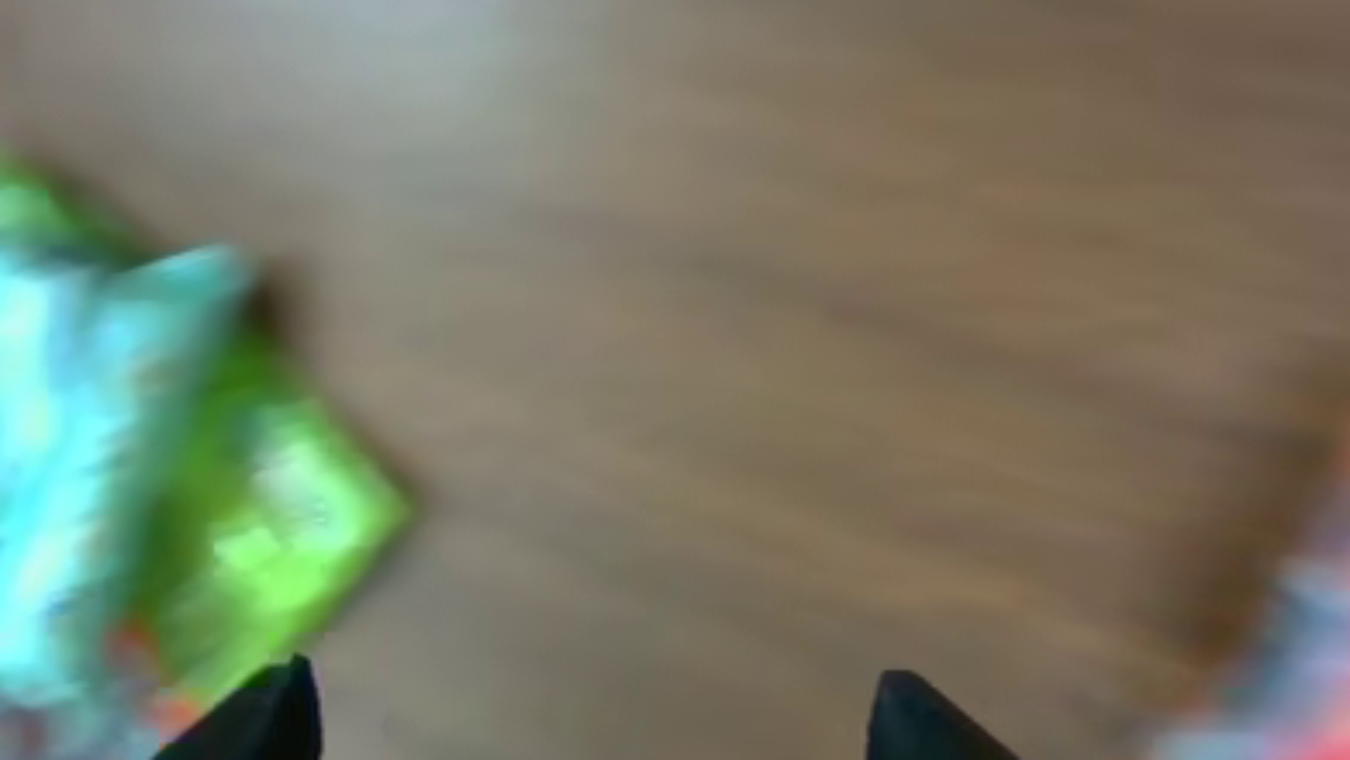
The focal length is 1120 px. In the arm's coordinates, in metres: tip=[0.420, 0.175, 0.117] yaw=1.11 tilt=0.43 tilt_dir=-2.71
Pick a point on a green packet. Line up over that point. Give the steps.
Green packet: pixel (281, 509)
Spot straight below the gripper: (817, 393)
Offset right in the picture ≈ -0.116 m
Offset up in the picture ≈ -0.034 m
Picture right, in the arm's axes = (cos(yaw), sin(yaw)) = (cos(1.11), sin(1.11)) = (0.445, 0.896)
Picture up, in the arm's axes = (-sin(yaw), cos(yaw)) = (-0.896, 0.445)
Move = offset right * picture right + offset up * picture up = -0.116 * (0.445, 0.896) + (-0.034) * (-0.896, 0.445) = (-0.021, -0.119) m
Target = tip + move = (0.420, 0.175) + (-0.021, -0.119) = (0.399, 0.056) m
Distance to move = sqrt((-0.021)^2 + (-0.119)^2) = 0.121 m
Lined up already (within 0.02 m)? 0.121 >= 0.02, so no
